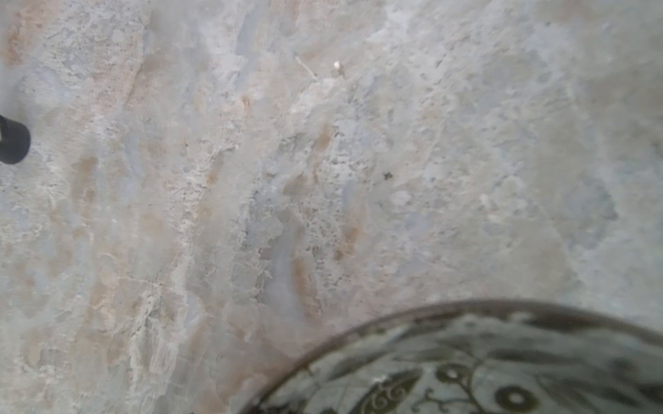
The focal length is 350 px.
- Straight-line distance, pixel (432,197) to pixel (112,357)?
a) 0.122 metres
b) 0.203 metres
c) 0.337 metres
- a)
- What's the distance to pixel (35,338) from the camera position?
a) 0.106 metres
b) 0.052 metres
- a)
- Pixel (432,197) is how far from the camera?
a) 0.253 metres
b) 0.127 metres
c) 0.507 metres
d) 0.063 metres
- b)
- what depth is pixel (369,39) at
a) 0.072 metres
b) 0.132 metres
- b)
